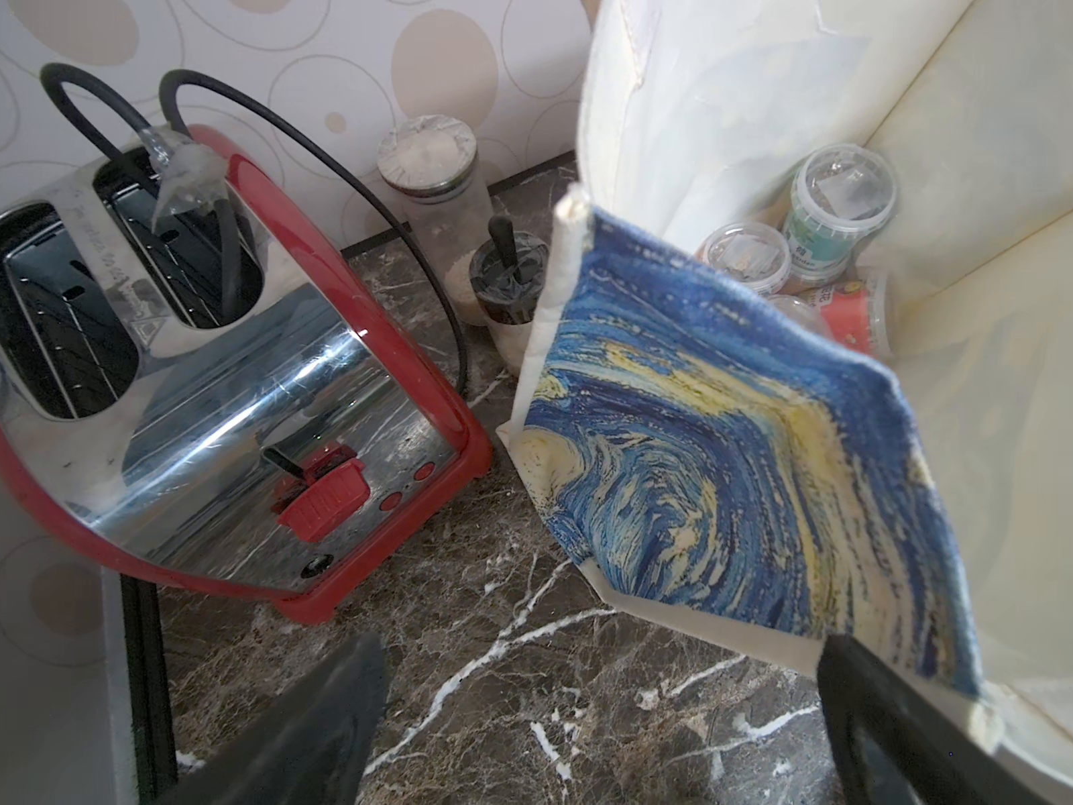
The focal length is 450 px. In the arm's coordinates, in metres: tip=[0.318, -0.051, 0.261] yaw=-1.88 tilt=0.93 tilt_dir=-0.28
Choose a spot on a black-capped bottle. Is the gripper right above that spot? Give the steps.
Black-capped bottle: at (511, 271)
Going straight down, the gripper lands at: (621, 642)
Error right in the picture ≈ -0.066 m
Error up in the picture ≈ 0.211 m
Picture right, in the arm's axes = (cos(yaw), sin(yaw)) = (cos(-1.88), sin(-1.88)) = (-0.304, -0.953)
Picture up, in the arm's axes = (-sin(yaw), cos(yaw)) = (0.953, -0.304)
Move = error right * picture right + error up * picture up = -0.066 * (-0.304, -0.953) + 0.211 * (0.953, -0.304) = (0.221, -0.001) m
New position = tip + move = (0.318, -0.051) + (0.221, -0.001) = (0.539, -0.052) m
Length of the move = sqrt(0.221^2 + (-0.001)^2) = 0.221 m
Lined up (within 0.02 m)? 0.221 >= 0.02, so no
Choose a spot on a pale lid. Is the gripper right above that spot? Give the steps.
Pale lid: at (427, 154)
Going straight down, the gripper lands at: (621, 642)
Error right in the picture ≈ -0.124 m
Error up in the picture ≈ 0.283 m
Picture right, in the arm's axes = (cos(yaw), sin(yaw)) = (cos(-1.88), sin(-1.88)) = (-0.304, -0.953)
Picture up, in the arm's axes = (-sin(yaw), cos(yaw)) = (0.953, -0.304)
Move = error right * picture right + error up * picture up = -0.124 * (-0.304, -0.953) + 0.283 * (0.953, -0.304) = (0.307, 0.032) m
New position = tip + move = (0.318, -0.051) + (0.307, 0.032) = (0.625, -0.019) m
Length of the move = sqrt(0.307^2 + 0.032^2) = 0.309 m
Lined up (within 0.02 m)? 0.309 >= 0.02, so no
